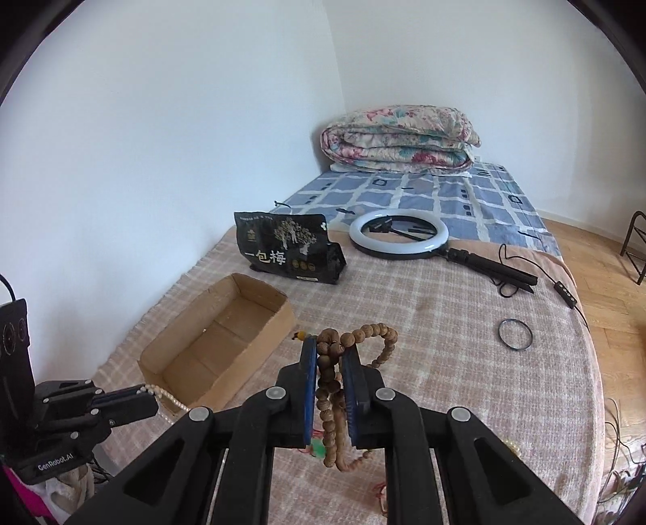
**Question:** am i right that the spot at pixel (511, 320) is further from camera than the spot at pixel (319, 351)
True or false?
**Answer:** True.

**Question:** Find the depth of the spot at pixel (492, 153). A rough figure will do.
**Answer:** Around 1124 mm.

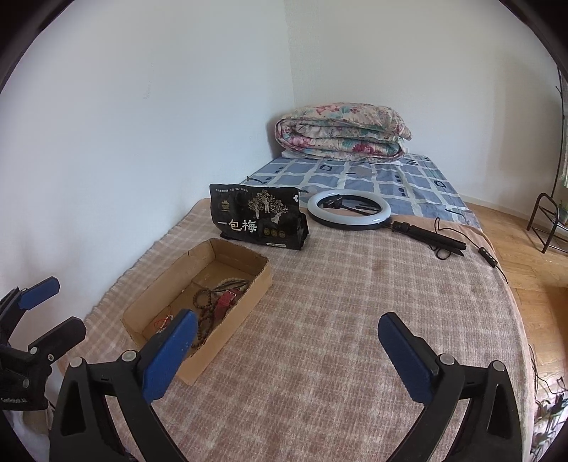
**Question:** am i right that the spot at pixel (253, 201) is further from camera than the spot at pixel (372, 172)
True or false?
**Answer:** False.

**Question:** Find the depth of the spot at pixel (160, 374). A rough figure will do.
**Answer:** Around 65 mm.

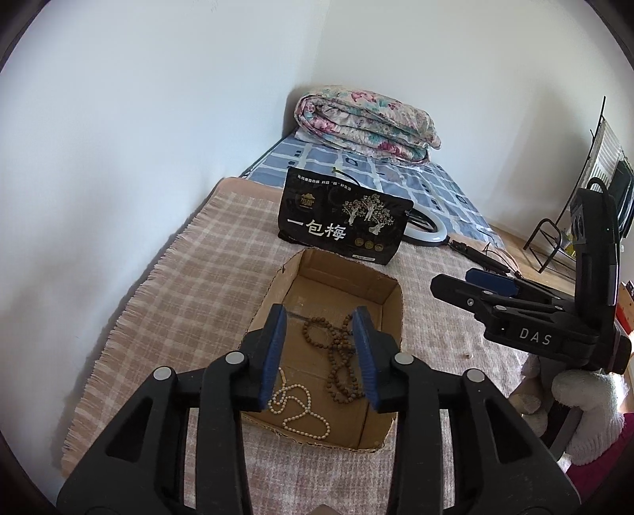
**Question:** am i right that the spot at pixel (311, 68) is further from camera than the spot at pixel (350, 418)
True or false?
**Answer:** True.

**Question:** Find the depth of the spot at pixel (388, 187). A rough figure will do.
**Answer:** Around 885 mm.

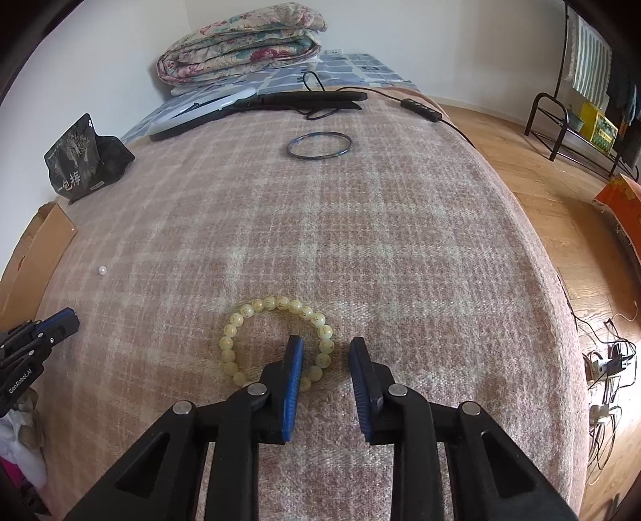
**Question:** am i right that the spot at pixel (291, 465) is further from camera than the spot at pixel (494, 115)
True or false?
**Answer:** False.

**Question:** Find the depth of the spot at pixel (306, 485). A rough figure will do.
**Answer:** Around 87 mm.

